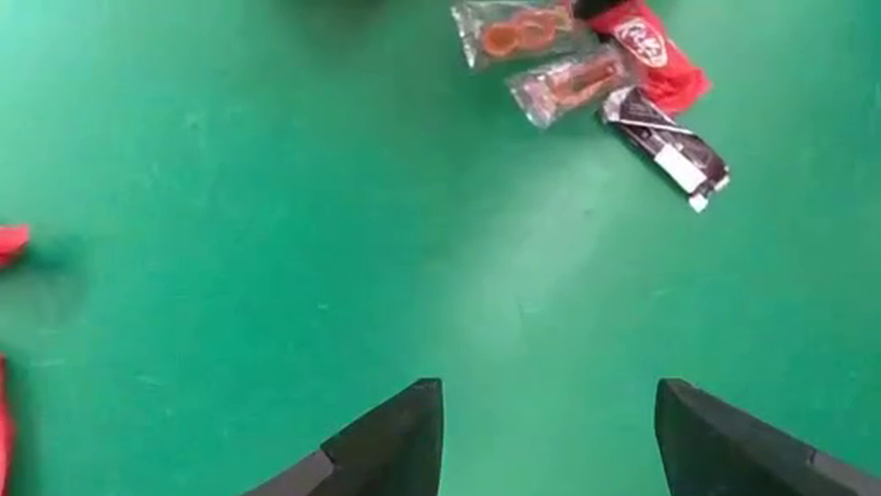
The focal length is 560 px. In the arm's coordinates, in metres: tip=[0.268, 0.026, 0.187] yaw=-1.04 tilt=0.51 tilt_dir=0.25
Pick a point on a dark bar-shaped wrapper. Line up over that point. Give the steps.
Dark bar-shaped wrapper: pixel (666, 149)
Going straight down, the gripper lands at: (473, 396)
Gap right in the image ≈ 0.113 m
Gap up in the image ≈ 0.143 m
Image right, in the arm's axes = (cos(yaw), sin(yaw)) = (cos(-1.04), sin(-1.04)) = (0.506, -0.862)
Image up, in the arm's axes = (-sin(yaw), cos(yaw)) = (0.862, 0.506)
Move = gap right × image right + gap up × image up = 0.113 × (0.506, -0.862) + 0.143 × (0.862, 0.506) = (0.180, -0.025) m
Goal = tip + move = (0.268, 0.026) + (0.180, -0.025) = (0.448, 0.001) m
Distance to move = √(0.180² + (-0.025)²) = 0.182 m
Lined up to begin with (within 0.02 m)? 0.182 ≥ 0.02, so no
